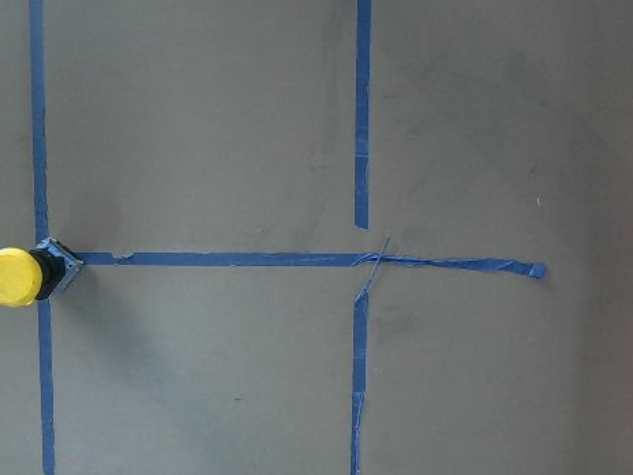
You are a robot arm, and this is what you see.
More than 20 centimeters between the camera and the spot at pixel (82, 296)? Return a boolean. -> true
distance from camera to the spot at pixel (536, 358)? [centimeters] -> Maybe 47.1 centimeters.
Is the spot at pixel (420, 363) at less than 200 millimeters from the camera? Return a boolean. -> false
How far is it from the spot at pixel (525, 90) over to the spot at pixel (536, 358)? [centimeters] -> It's about 19.5 centimeters.
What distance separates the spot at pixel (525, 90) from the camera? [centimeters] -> Depth: 46.2 centimeters.
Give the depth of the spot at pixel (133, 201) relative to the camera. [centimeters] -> Somewhere near 47.3 centimeters.
